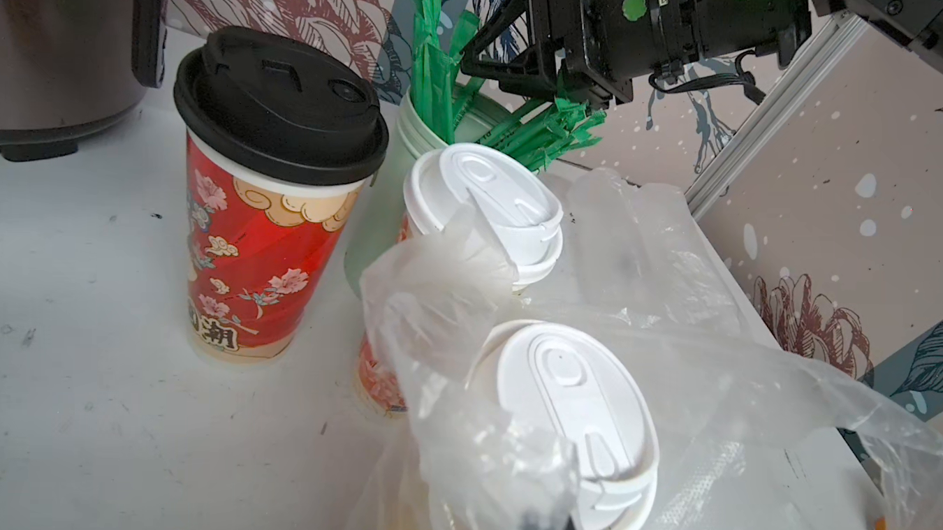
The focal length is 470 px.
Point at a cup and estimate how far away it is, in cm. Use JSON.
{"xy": [286, 128], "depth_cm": 19.2}
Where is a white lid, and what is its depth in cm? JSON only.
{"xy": [457, 174], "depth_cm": 23.4}
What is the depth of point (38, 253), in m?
0.282
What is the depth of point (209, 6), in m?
0.516
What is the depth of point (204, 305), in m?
0.261
